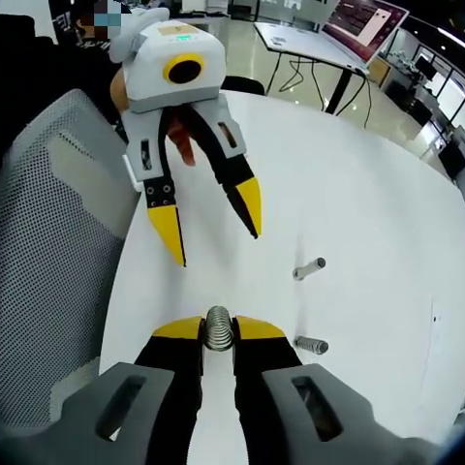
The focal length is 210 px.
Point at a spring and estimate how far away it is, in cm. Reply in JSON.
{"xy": [219, 331], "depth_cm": 10.1}
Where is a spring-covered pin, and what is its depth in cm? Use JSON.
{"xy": [312, 345], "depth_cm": 16.5}
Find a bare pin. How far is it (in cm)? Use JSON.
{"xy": [310, 269], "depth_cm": 20.1}
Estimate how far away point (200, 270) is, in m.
0.238
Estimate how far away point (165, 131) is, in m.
0.155
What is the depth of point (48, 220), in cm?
17.3
